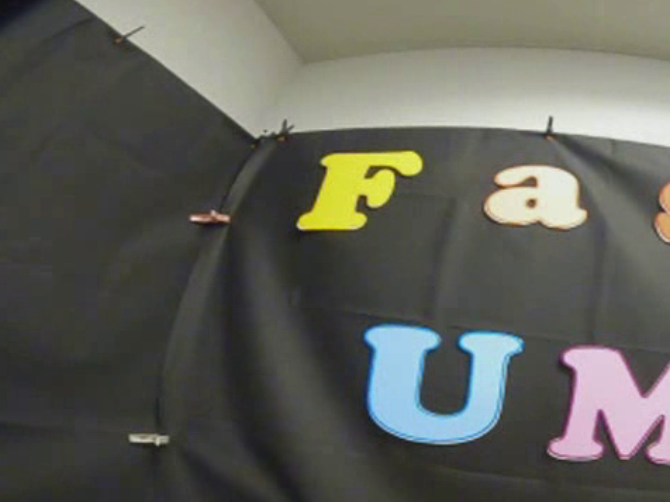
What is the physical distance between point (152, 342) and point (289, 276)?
0.428 m

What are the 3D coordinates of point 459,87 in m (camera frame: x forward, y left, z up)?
(1.328, -0.347, 0.609)

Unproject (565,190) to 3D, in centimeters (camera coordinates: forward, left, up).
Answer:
(96.8, -52.9, 18.6)

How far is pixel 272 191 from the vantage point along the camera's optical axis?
133.1cm

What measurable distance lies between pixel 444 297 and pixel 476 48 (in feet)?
3.360

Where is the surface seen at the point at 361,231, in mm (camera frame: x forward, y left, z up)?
(1143, -64, 56)

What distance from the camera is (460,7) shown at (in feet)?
4.249

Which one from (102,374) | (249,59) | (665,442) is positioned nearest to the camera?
(665,442)

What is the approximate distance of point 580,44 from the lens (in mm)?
1175

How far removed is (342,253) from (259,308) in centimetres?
26.8

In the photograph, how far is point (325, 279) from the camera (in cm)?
113.0

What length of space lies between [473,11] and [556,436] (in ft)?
4.854

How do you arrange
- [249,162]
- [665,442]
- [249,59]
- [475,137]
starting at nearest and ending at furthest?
[665,442] < [475,137] < [249,162] < [249,59]

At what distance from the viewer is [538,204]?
98.2cm

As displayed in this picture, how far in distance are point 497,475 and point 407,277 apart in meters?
0.558

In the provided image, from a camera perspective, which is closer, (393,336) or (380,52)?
(393,336)

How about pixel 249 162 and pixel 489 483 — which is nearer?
pixel 489 483

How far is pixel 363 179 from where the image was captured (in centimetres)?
121.0

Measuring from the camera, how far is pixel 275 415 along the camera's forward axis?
106.6 centimetres

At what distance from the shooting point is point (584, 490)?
707mm

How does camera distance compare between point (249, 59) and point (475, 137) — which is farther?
point (249, 59)

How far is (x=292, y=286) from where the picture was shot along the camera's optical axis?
116.9 centimetres

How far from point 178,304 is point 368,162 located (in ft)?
2.233
